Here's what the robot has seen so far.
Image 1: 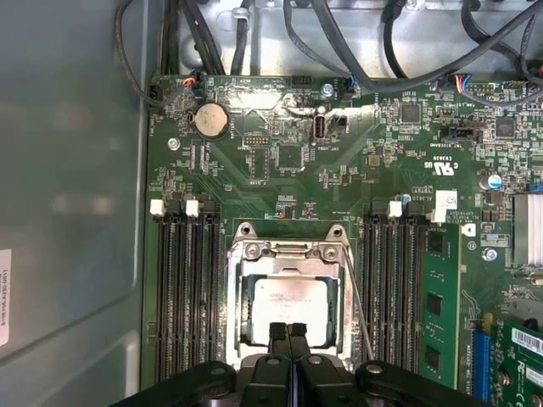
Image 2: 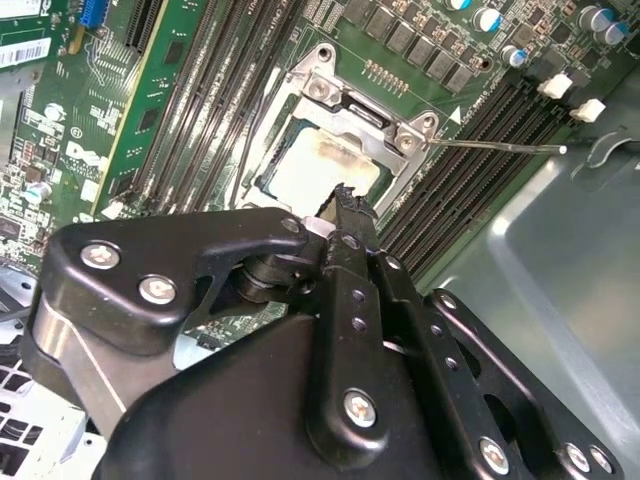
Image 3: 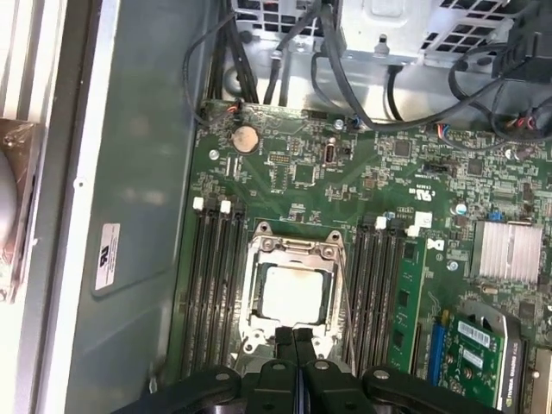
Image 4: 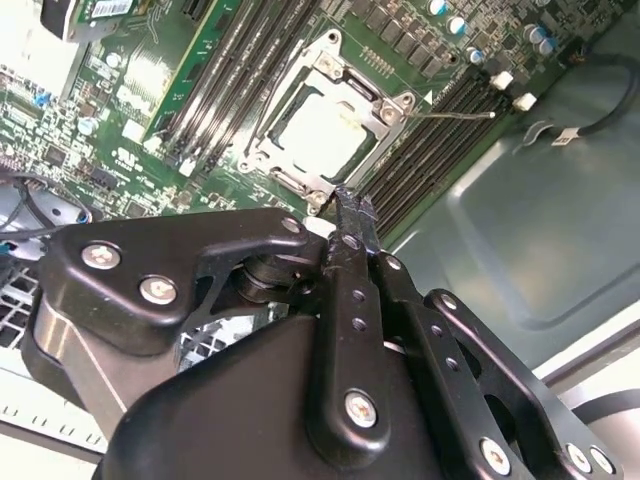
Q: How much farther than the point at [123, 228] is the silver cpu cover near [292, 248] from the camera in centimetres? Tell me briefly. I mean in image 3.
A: My estimate is 8.9 centimeters.
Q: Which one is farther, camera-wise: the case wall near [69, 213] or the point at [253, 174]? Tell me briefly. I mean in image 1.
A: That would be the point at [253, 174].
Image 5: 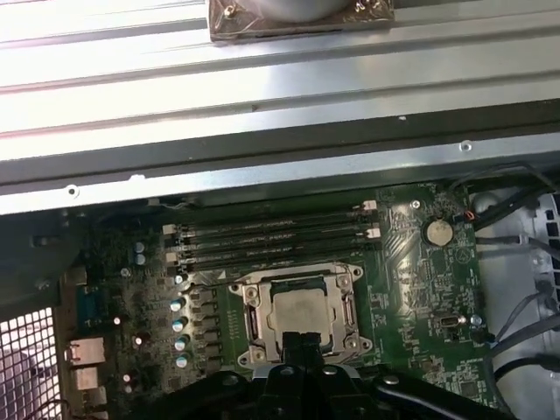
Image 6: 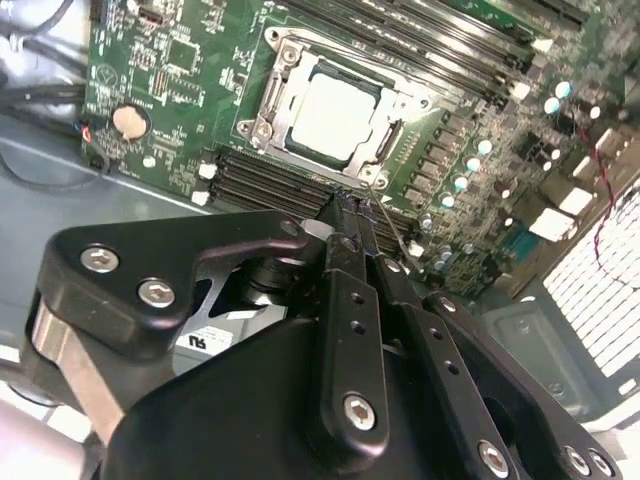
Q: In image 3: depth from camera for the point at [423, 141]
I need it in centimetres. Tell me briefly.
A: About 26.7 centimeters from the camera.
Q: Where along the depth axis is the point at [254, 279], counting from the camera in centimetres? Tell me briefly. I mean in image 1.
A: The depth is 20.0 centimeters.
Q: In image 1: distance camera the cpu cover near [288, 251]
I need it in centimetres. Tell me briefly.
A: The camera is 20.0 centimeters from the cpu cover near [288, 251].
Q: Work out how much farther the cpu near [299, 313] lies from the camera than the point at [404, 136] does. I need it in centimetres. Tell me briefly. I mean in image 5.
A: I'd say 13.6 centimeters.
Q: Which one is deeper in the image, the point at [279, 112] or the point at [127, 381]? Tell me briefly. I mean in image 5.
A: The point at [279, 112] lies farther out.
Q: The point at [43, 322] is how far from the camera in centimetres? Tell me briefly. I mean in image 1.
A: Its depth is about 12.2 centimeters.
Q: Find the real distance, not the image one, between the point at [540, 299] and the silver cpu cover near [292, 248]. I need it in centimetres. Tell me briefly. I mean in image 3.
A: My estimate is 19.6 centimeters.
